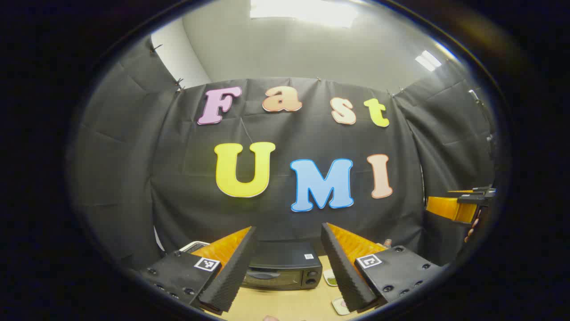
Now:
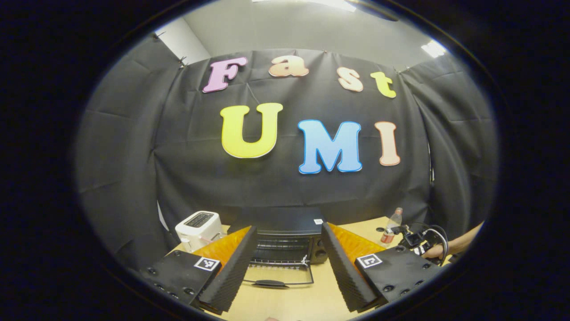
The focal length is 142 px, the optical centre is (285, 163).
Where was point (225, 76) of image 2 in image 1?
[219, 107]
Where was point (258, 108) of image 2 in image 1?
[251, 147]
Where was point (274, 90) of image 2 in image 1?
[268, 126]
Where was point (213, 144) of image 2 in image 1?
[208, 180]
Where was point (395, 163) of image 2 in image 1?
[387, 195]
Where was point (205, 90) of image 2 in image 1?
[199, 122]
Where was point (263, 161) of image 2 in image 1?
[257, 200]
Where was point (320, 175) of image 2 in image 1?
[312, 212]
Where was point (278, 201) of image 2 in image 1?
[272, 236]
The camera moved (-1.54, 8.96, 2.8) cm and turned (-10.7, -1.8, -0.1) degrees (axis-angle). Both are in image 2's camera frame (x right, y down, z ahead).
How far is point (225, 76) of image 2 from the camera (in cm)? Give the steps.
In image 1: (219, 107)
Lens distortion: too large to triangulate
Depth by eye ≈ 70.8 cm
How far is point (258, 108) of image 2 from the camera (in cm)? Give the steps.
In image 1: (251, 147)
Lens distortion: too large to triangulate
Depth by eye ≈ 70.4 cm
